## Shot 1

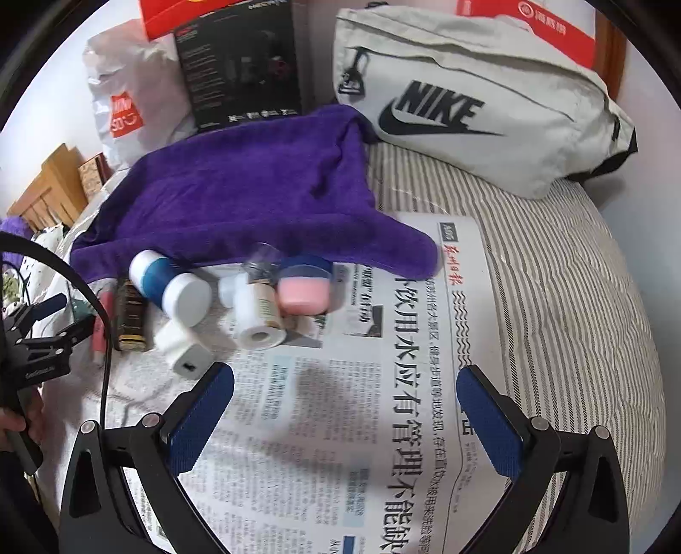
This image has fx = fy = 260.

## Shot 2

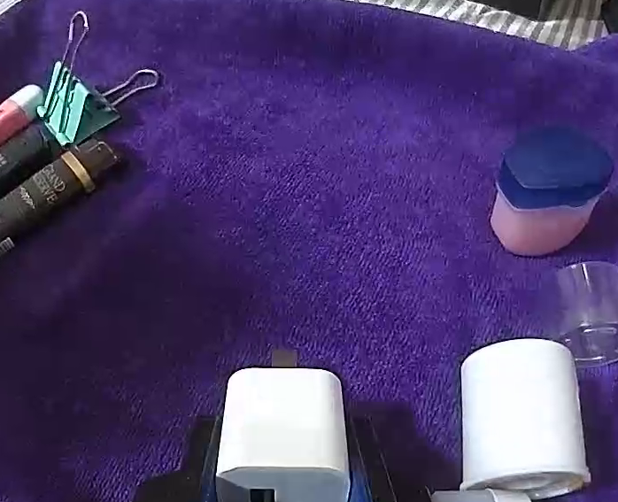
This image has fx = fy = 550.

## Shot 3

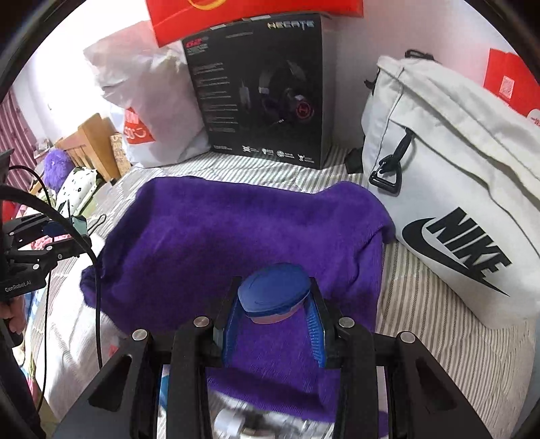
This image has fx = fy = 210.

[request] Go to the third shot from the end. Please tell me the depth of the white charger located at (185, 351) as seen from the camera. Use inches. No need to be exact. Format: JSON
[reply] {"estimate_in": 5}
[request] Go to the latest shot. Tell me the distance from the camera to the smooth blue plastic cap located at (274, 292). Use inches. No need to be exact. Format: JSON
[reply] {"estimate_in": 4}
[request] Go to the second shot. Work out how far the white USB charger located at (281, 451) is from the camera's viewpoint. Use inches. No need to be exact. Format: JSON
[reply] {"estimate_in": 4}
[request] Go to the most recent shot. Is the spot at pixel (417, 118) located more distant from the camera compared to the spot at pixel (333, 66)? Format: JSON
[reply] {"estimate": false}
